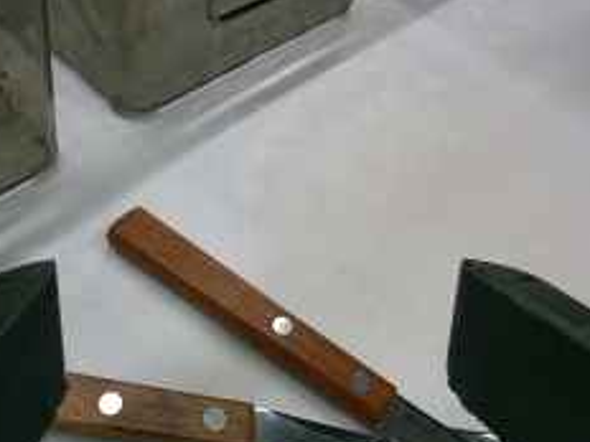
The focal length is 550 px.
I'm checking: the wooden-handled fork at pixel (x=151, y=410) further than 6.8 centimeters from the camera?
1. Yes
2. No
1
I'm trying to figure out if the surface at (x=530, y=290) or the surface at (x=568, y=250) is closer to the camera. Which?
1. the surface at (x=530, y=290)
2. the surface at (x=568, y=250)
1
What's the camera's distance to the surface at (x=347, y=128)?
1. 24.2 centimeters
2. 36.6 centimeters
1
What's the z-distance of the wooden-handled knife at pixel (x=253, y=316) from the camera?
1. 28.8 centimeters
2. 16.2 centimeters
2
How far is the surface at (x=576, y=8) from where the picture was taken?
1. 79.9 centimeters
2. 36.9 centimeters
2
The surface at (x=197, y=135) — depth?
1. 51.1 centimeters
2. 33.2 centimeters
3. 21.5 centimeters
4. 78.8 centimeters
3
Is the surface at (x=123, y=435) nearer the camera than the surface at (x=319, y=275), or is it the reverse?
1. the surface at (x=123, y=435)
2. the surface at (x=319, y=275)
1
